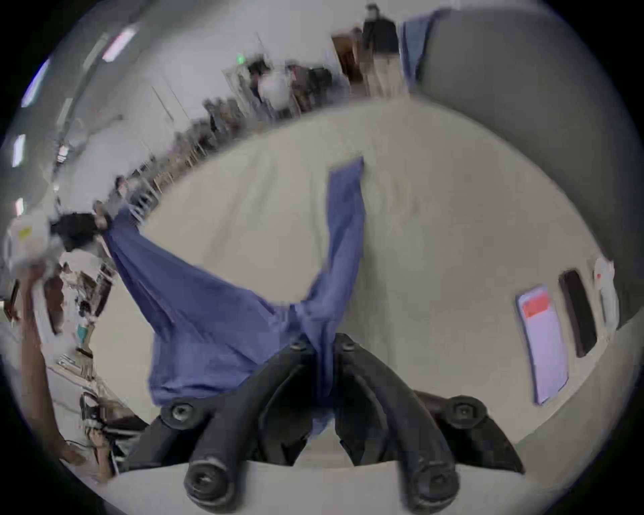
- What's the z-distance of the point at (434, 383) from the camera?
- 6.8 inches
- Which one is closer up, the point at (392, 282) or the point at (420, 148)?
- the point at (392, 282)
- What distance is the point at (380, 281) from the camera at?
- 10.6 inches
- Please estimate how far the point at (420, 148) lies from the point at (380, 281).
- 16.7 inches
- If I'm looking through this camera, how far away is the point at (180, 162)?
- 152.3 inches
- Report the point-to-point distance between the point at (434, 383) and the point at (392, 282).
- 6.0 inches
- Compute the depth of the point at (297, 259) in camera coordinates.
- 13.4 inches
